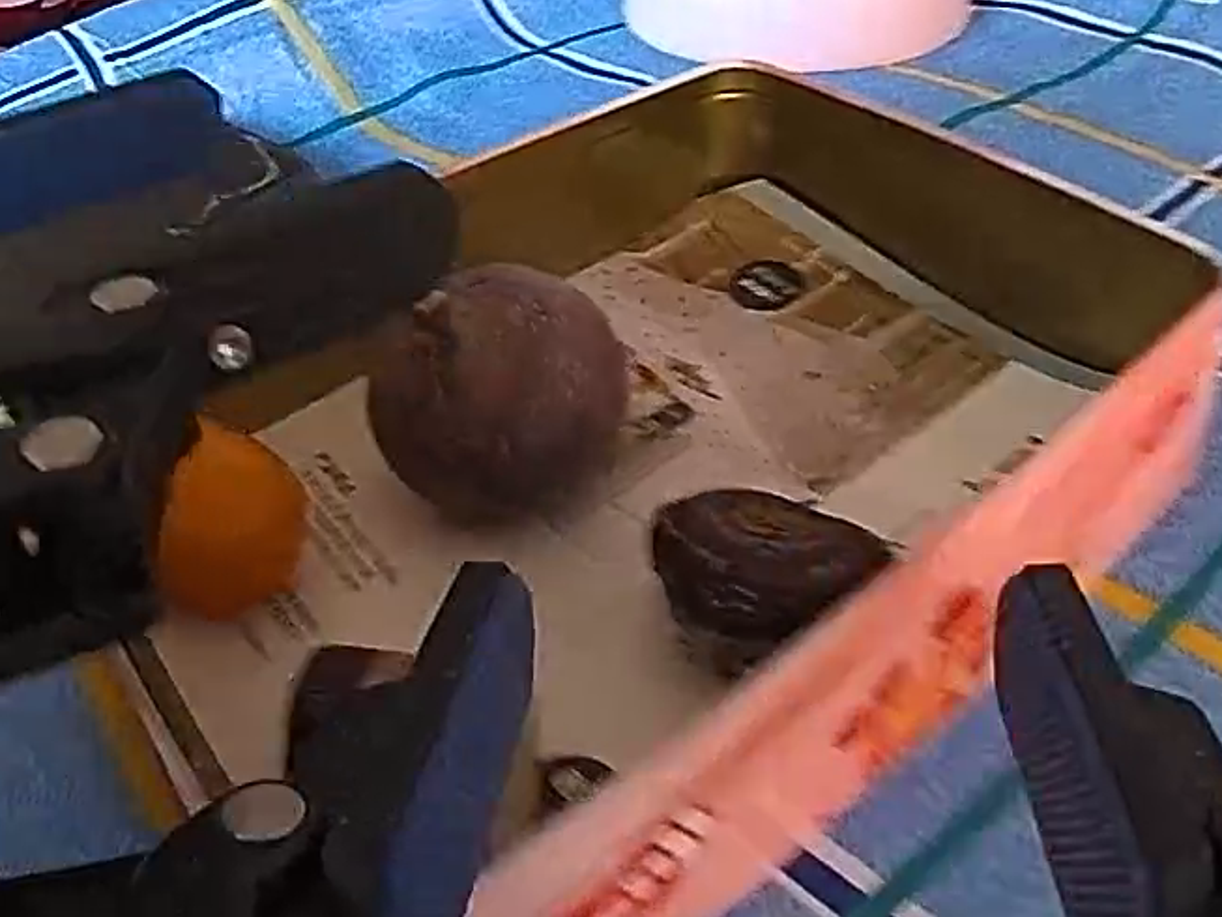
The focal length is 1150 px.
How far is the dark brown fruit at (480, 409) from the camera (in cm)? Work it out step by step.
True size ≈ 4.8 cm
Opposite edges: (399, 474), (602, 314)
Size in the image = √((602 - 399)² + (474 - 314)²) = 258 px
Depth = focal length · true size / size in the image = 1150 · 4.8 / 258 = 21.4 cm
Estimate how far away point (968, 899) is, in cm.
15.2
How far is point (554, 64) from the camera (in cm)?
40.9
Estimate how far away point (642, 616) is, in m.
0.199
